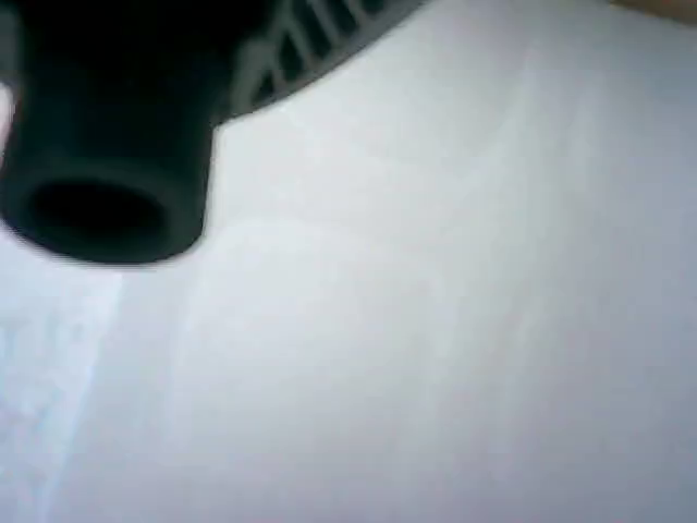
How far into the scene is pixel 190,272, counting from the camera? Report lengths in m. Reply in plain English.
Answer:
The estimated depth of pixel 190,272 from the camera is 0.239 meters.
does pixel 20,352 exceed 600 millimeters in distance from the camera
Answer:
No.
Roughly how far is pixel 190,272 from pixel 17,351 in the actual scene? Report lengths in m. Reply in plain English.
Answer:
The straight-line distance between pixel 190,272 and pixel 17,351 is 0.091 meters.
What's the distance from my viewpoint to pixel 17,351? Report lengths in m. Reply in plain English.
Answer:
The z-distance from the camera to pixel 17,351 is 0.240 meters.
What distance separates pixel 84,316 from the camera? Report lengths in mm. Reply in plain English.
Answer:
In camera coordinates, pixel 84,316 has a depth of 239 millimeters.
